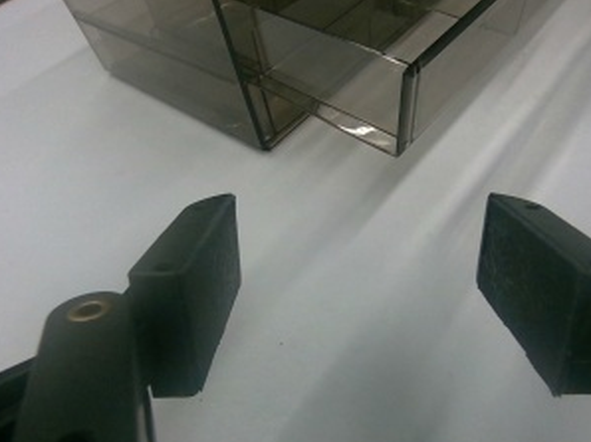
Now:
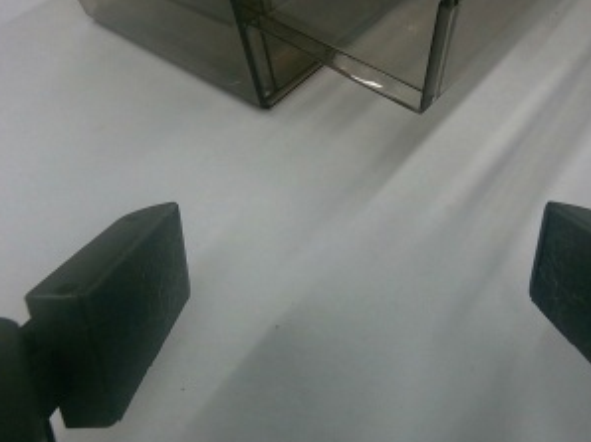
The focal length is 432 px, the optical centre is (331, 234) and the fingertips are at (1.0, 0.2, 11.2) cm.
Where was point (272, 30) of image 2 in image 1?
[269, 87]
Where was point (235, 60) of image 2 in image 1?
[236, 108]
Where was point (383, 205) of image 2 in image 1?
[371, 234]
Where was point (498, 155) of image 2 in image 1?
[471, 186]
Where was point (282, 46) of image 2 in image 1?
[276, 98]
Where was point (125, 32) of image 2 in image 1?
[139, 84]
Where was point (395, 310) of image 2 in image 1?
[383, 326]
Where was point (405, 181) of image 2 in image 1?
[389, 213]
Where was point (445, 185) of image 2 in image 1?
[424, 215]
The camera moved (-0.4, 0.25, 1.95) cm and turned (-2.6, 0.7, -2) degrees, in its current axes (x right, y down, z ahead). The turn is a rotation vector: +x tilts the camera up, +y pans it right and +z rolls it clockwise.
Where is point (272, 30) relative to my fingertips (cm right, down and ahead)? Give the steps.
In image 1: (269, 87)
Lens distortion: small
Corrected for the turn = (269, 87) rotated by (2.6, -0.7, 2) degrees = (268, 62)
Parallax in y = 62 - 30 = 32 px
Pixels from centre = 62 - 234 = -172 px
Depth = (focal length × move down - pixels from centre × move ahead) / parallax = (432 × 0.25 - (-172) × 1.95) / 32 = (108 - (-335.4)) / 32 = 443.4 / 32 = 13.9 cm
Right of the camera = (x - centre x) × depth / focal length = (272 - 331) × 13.9 / 432 = -1.9 cm
Down from the camera = (y - centre y) × depth / focal length = (30 - 234) × 13.9 / 432 = -6.6 cm
Offset = (right, down, depth) - fingertips = (-1.9, -6.6, 13.9) - (1.0, 0.2, 11.2) = (-2.9, -6.8, 2.7) cm
Between the fingers? no
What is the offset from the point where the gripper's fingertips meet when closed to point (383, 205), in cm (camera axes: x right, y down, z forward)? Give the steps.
In image 1: (371, 234)
Lens distortion: small
Corrected for the turn = (371, 234) rotated by (2.6, -0.7, 2) degrees = (366, 216)
Parallax in x = 366 - 383 = -17 px
Pixels from centre = 366 - 331 = 35 px
Depth = (focal length × move right - pixels from centre × move ahead) / parallax = (432 × (-0.4) - 35 × 1.95) / (-17) = (-172.8 - 68.25) / (-17) = -241.05 / (-17) = 14.2 cm
Right of the camera = (x - centre x) × depth / focal length = (383 - 331) × 14.2 / 432 = 1.7 cm
Down from the camera = (y - centre y) × depth / focal length = (205 - 234) × 14.2 / 432 = -1.0 cm
Offset = (right, down, depth) - fingertips = (1.7, -1.0, 14.2) - (1.0, 0.2, 11.2) = (0.7, -1.2, 3.0) cm
Between the fingers? no
